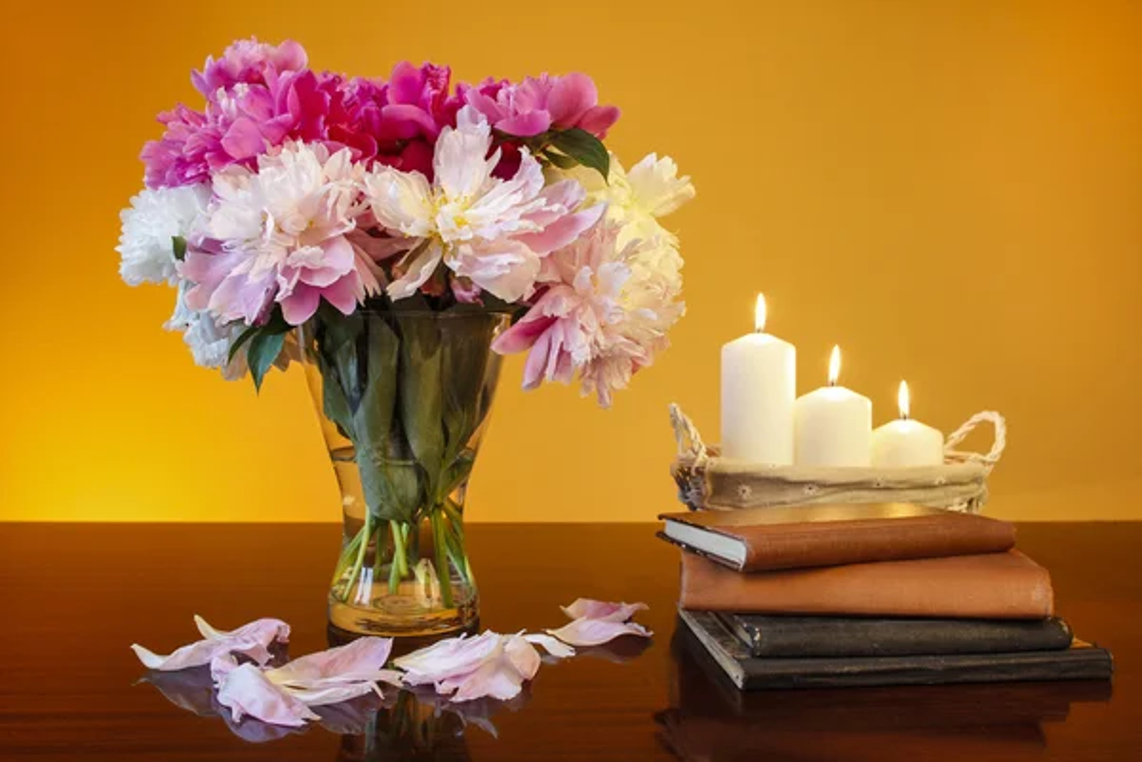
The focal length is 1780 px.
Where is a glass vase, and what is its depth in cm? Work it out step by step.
Position in the image: (404, 458)
Endpoints: (400, 313), (404, 633)
Size in pixels = sqrt((404 - 400)^2 + (633 - 313)^2) = 320 px
True size ≈ 23.8 cm
Depth = focal length * true size / size in pixels = 1780 * 23.8 / 320 = 132.4 cm
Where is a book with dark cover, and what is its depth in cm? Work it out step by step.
Position in the image: (866, 701)
Endpoints: (672, 690), (1106, 698)
Size in pixels = sqrt((1106 - 672)^2 + (698 - 690)^2) = 434 px
True size ≈ 29.9 cm
Depth = focal length * true size / size in pixels = 1780 * 29.9 / 434 = 122.6 cm
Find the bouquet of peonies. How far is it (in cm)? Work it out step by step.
Position in the image: (404, 275)
Endpoints: (193, 80), (610, 401)
Size in pixels = sqrt((610 - 193)^2 + (401 - 80)^2) = 526 px
True size ≈ 37.5 cm
Depth = focal length * true size / size in pixels = 1780 * 37.5 / 526 = 126.9 cm
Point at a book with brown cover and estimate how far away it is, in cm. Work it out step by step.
Position in the image: (878, 589)
Endpoints: (684, 589), (1049, 589)
Size in pixels = 1049 - 684 = 365 px
True size ≈ 26.4 cm
Depth = focal length * true size / size in pixels = 1780 * 26.4 / 365 = 128.7 cm
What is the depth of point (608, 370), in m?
1.31
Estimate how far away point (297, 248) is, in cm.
119.5
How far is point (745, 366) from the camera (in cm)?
167.5
